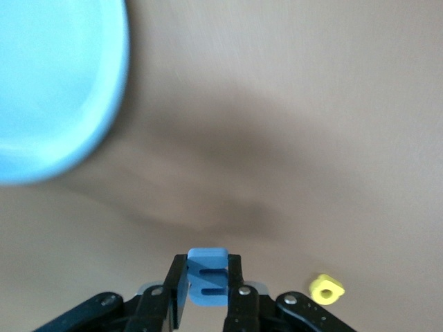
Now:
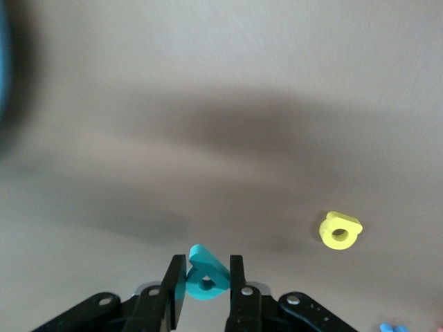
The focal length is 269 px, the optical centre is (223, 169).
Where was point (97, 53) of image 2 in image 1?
[182, 115]
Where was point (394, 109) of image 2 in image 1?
[390, 212]
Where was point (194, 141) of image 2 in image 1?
[236, 199]
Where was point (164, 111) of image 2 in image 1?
[220, 172]
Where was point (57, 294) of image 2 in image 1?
[63, 297]
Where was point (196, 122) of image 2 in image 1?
[243, 186]
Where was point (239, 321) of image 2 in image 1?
on the gripper
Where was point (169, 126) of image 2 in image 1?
[220, 183]
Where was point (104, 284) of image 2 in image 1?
hidden
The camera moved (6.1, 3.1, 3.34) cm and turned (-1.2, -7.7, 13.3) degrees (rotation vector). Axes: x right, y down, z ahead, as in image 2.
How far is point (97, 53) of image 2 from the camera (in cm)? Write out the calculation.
Match in image 1: (182, 115)
Lens distortion: small
Corrected for the turn = (182, 115) rotated by (1.2, 7.7, -13.3) degrees = (206, 117)
Shift in x = 206 - 97 = 109 px
Pixels from centre = 206 - 223 = -17 px
Depth = (focal length * move right - pixels from centre * move ahead) / shift = (269 * 6.1 - (-17) * 3.34) / 109 = (1640.9 - (-56.78)) / 109 = 1697.68 / 109 = 15.6 cm
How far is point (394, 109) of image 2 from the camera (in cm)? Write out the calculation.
Match in image 1: (390, 212)
Lens distortion: small
Corrected for the turn = (390, 212) rotated by (1.2, 7.7, -13.3) degrees = (450, 162)
Shift in x = 450 - 394 = 56 px
Pixels from centre = 450 - 223 = 227 px
Depth = (focal length * move right - pixels from centre * move ahead) / shift = (269 * 6.1 - 227 * 3.34) / 56 = (1640.9 - 758.18) / 56 = 882.72 / 56 = 15.8 cm
